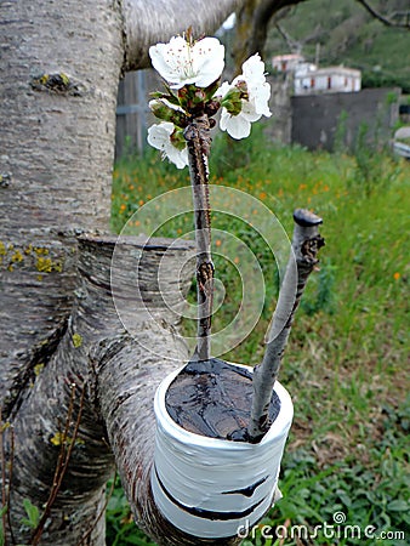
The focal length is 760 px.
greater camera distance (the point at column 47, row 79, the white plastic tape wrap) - the point at column 47, row 79
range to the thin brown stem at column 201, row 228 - 14.4 inches
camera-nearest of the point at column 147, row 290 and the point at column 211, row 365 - the point at column 211, row 365
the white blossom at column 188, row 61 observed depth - 14.4 inches
